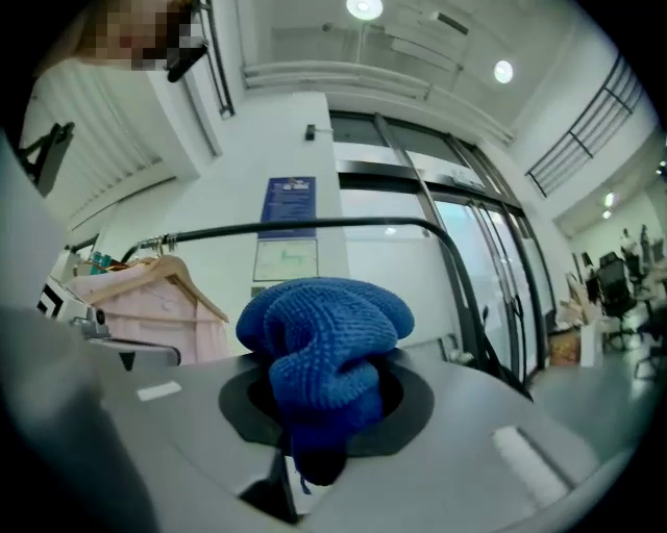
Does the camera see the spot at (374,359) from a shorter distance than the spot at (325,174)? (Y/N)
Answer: Y.
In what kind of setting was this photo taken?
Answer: The photo was taken in an indoor space with white walls, a high ceiling and glass doors.
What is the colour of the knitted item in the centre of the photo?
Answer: Blue
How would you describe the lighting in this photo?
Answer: The scene is brightly lit, with round ceiling lights and light coming through the glass doors.
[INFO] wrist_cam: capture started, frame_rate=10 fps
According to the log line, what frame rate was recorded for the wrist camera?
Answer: The recorded frame rate was 10 fps.
